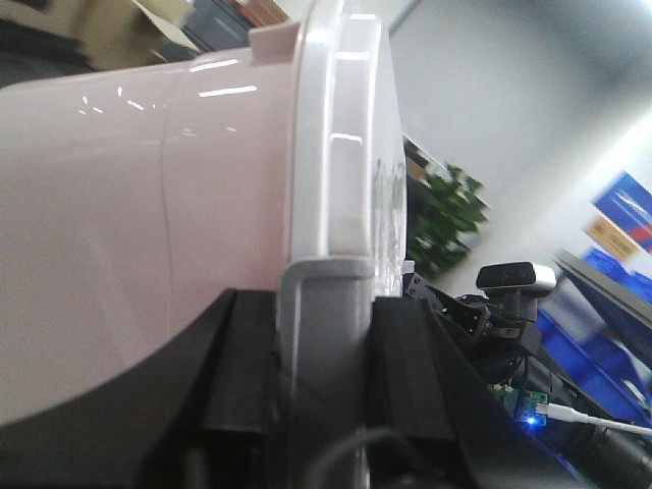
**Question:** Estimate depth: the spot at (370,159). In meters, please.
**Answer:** 0.114

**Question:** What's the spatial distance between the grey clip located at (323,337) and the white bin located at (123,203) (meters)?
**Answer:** 0.076

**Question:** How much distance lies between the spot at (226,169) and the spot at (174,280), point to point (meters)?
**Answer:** 0.034

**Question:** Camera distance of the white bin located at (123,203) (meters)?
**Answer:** 0.143

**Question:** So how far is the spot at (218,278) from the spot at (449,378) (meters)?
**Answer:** 0.068

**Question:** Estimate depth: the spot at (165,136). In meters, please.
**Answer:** 0.141

